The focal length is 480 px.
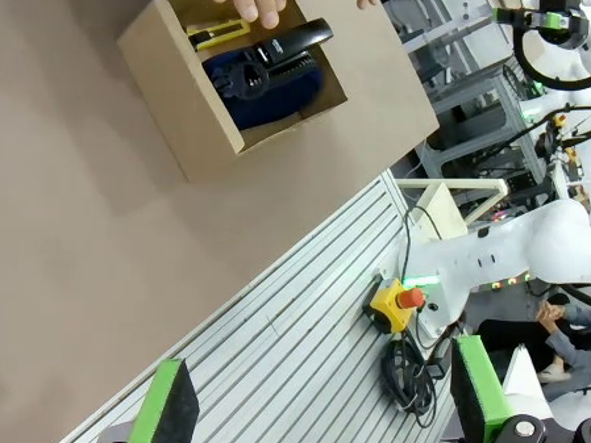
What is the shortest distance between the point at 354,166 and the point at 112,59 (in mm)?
411

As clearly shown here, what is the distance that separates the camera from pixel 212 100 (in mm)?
451

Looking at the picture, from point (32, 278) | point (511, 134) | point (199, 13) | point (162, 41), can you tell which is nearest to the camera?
point (32, 278)

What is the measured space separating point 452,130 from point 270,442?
8.047 feet

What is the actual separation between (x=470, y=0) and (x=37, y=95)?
399.1 cm

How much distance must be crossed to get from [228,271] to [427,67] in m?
2.558

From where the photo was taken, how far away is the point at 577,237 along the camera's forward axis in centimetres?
72.5

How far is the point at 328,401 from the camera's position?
0.766 metres

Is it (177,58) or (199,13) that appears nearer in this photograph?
(177,58)

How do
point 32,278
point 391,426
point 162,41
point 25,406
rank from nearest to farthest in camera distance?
point 25,406 → point 32,278 → point 162,41 → point 391,426

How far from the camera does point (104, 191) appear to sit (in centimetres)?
43.6

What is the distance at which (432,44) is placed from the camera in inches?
105.21

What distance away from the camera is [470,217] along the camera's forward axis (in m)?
1.512

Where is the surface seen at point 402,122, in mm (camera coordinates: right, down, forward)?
(208, -194, 908)

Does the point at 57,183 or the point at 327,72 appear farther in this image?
the point at 327,72

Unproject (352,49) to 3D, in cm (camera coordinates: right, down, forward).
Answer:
(10.3, -31.9, 84.2)

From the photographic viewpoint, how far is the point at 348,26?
0.858 meters

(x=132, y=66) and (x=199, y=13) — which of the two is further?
(x=199, y=13)

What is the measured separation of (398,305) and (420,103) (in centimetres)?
44.2

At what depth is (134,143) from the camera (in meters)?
0.473

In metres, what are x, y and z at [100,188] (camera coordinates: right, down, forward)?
(-0.186, -0.031, 0.432)

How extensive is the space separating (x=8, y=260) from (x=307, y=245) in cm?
54.6

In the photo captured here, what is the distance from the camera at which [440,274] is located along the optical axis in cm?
93.4
